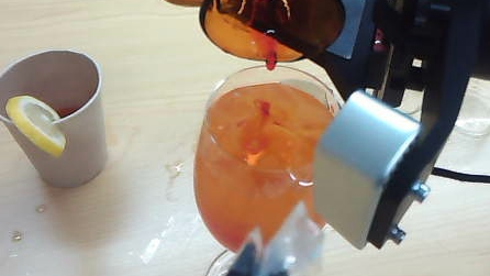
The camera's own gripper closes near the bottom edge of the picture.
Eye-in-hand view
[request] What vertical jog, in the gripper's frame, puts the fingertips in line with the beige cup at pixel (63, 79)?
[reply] Go 4.9 in down.
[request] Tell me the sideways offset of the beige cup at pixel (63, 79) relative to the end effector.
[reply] 7.4 in to the left, approximately.
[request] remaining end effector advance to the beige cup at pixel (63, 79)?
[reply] 10.9 in or so.
